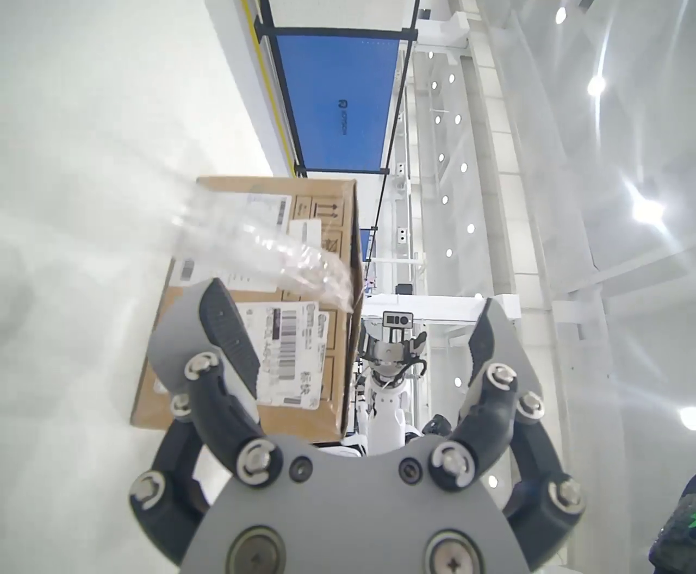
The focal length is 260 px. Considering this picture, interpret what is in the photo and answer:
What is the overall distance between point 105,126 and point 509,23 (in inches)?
349.70

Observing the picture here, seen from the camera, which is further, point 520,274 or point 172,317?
point 520,274

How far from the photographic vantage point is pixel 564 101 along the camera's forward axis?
4.441 meters

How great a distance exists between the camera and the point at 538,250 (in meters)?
5.222

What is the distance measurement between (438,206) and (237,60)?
6674 mm

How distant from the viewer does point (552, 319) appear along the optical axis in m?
5.044

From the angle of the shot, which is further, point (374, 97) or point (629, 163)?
point (629, 163)

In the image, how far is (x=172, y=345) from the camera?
0.262 ft

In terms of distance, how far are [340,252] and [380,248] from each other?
7005mm

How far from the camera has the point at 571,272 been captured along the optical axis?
14.988ft

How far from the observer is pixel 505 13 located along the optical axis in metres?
5.511

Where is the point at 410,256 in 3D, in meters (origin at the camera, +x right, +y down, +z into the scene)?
(1.526, -0.832, 7.231)

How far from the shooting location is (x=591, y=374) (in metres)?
4.159

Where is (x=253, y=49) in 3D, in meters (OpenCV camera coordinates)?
(-0.736, -1.684, 1.745)

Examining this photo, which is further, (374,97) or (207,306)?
(374,97)

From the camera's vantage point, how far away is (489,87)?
5804mm

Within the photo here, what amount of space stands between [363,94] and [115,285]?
2689 millimetres

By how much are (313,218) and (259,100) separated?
2.318m

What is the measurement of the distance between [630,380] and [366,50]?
5369mm

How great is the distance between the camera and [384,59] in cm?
196.4

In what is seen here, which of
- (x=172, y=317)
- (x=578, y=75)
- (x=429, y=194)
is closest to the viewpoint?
(x=172, y=317)

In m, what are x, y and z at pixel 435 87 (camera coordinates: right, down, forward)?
(2.386, -6.004, 7.585)

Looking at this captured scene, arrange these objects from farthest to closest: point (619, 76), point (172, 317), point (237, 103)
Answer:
1. point (619, 76)
2. point (237, 103)
3. point (172, 317)
